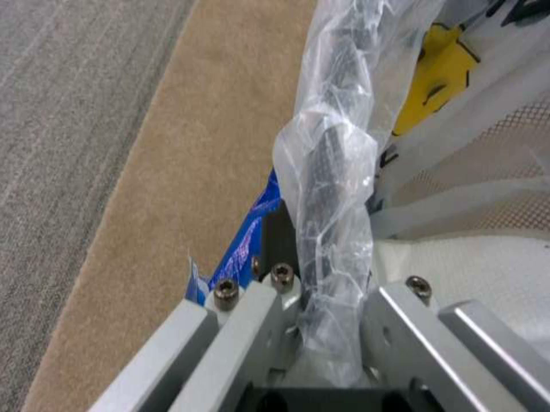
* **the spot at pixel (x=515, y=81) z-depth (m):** 0.16
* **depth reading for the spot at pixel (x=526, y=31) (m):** 0.14
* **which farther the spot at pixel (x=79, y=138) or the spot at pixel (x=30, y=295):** spot at pixel (x=79, y=138)
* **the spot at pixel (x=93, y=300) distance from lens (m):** 0.39
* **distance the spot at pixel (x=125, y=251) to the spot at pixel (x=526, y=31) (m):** 0.47
